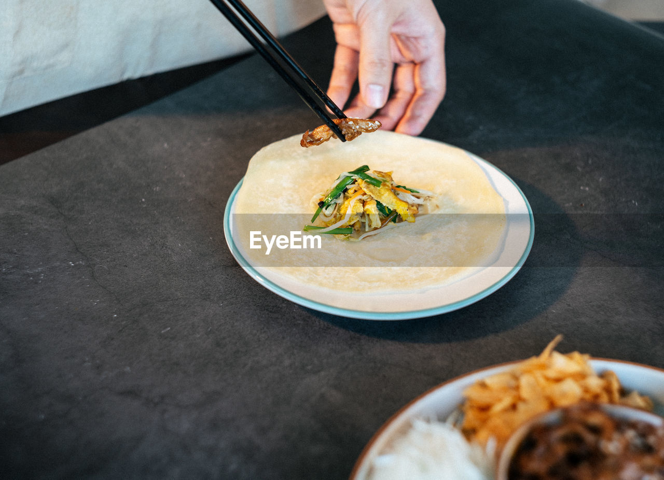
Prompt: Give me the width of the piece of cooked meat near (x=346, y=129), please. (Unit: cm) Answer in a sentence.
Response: A grasp on the piece of cooked meat near (x=346, y=129) requires a jaw opening of about 2.0 centimetres.

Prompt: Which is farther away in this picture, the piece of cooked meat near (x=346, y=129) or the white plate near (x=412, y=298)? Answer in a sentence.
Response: Between the piece of cooked meat near (x=346, y=129) and the white plate near (x=412, y=298), the greater distance from the camera belongs to the piece of cooked meat.

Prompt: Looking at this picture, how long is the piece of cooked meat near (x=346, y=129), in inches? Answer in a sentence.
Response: The length of the piece of cooked meat near (x=346, y=129) is about 2.5 inches.

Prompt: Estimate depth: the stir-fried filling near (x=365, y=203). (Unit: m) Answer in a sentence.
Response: The estimated depth of the stir-fried filling near (x=365, y=203) from the camera is 0.539 metres.

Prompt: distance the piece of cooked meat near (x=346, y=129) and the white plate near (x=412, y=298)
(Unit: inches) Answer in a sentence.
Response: The white plate near (x=412, y=298) lies at a distance from the piece of cooked meat near (x=346, y=129) of about 6.2 inches.

